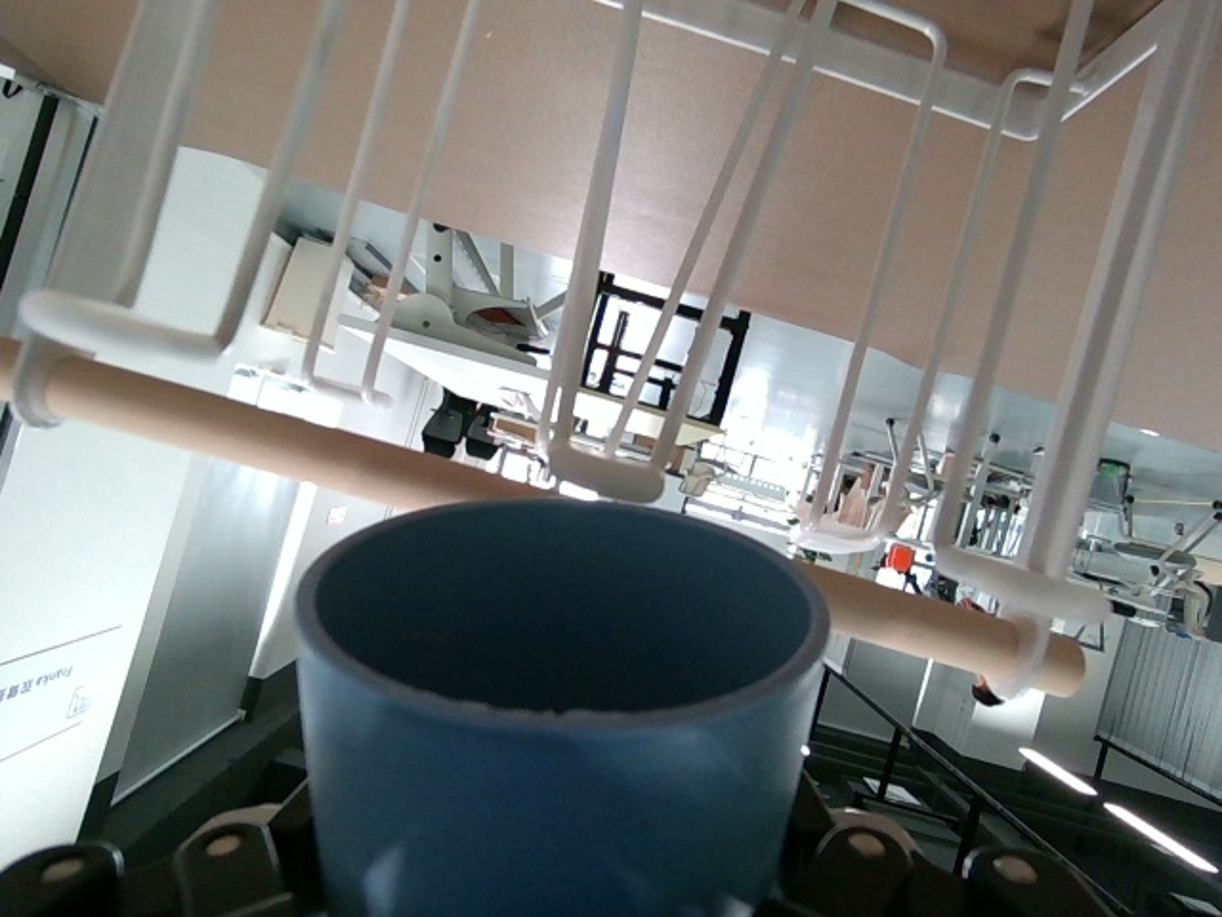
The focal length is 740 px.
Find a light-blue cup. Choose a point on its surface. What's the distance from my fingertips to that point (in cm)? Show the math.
Where the fingertips would meet: pixel (570, 746), depth ≈ 16.4 cm
Light-blue cup: pixel (558, 692), depth ≈ 15.8 cm
Ahead = object depth - fingertip depth = 15.8 - 16.4 = -0.6 cm
Right of the fingertips ≈ -0.2 cm
Down from the fingertips ≈ -1.4 cm
Straight-line distance = sqrt(ahead^2 + right^2 + down^2) = sqrt((-0.6)^2 + (-0.2)^2 + (-1.4)^2) = 1.5 cm
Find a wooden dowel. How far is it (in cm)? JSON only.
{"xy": [86, 390], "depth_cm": 15.3}
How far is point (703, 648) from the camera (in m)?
0.142
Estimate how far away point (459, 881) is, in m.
0.088
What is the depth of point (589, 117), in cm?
32.6
